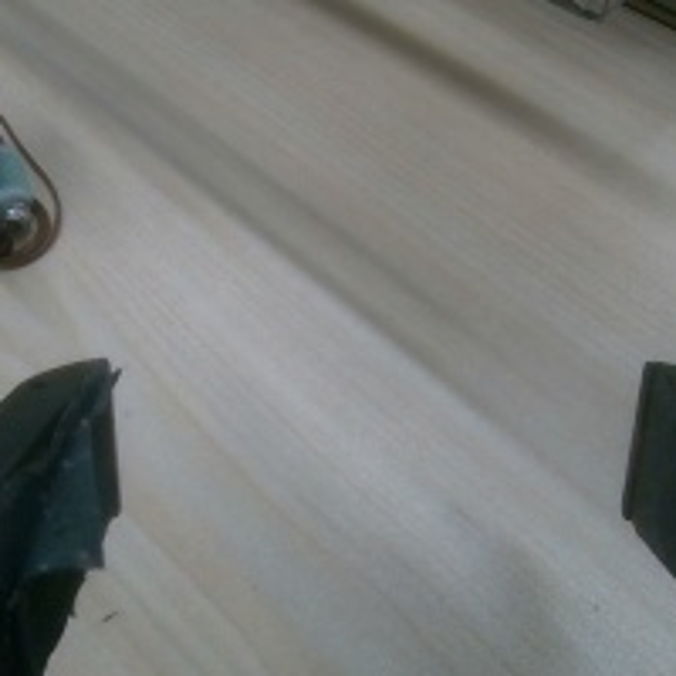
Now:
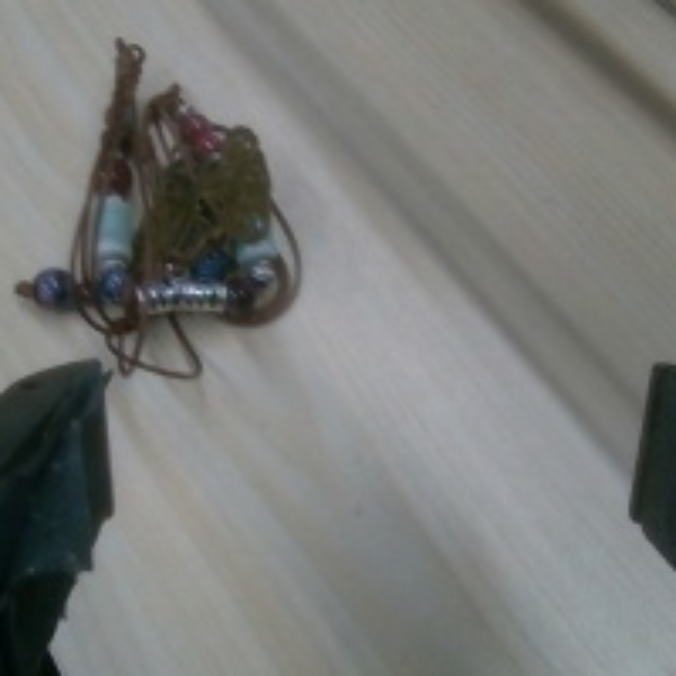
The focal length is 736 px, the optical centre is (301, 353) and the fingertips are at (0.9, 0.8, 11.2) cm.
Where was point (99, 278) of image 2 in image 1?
out of view
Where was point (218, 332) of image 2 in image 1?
out of view
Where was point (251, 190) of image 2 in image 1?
out of view
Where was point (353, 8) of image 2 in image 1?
out of view
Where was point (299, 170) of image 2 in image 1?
[56, 131]
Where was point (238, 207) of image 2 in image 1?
out of view
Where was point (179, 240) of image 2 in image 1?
out of view
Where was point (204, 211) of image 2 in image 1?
out of view
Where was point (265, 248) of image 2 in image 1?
[18, 191]
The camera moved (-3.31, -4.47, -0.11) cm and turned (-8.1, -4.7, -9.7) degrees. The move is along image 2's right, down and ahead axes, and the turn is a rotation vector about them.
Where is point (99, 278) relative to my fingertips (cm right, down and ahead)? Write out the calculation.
Same point in image 1: out of view, so can't triangulate
Estimated depth ≈ 16.0 cm
Right of the camera = (x - centre x) * depth / focal length = (99 - 301) * 16.0 / 736 = -4.4 cm
Down from the camera = (y - centre y) * depth / focal length = (278 - 353) * 16.0 / 736 = -1.6 cm
Offset = (right, down, depth) - fingertips = (-4.4, -1.6, 16.0) - (0.9, 0.8, 11.2) = (-5.3, -2.4, 4.8) cm
If I closed now, would that point be between the fingertips? no
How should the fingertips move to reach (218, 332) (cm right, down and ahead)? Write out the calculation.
Same point in image 1: out of view, so can't triangulate
Estimated depth ≈ 16.1 cm
Right of the camera = (x - centre x) * depth / focal length = (218 - 301) * 16.1 / 736 = -1.8 cm
Down from the camera = (y - centre y) * depth / focal length = (332 - 353) * 16.1 / 736 = -0.5 cm
Offset = (right, down, depth) - fingertips = (-1.8, -0.5, 16.1) - (0.9, 0.8, 11.2) = (-2.7, -1.3, 4.9) cm
If I closed now, would that point be between the fingertips? no
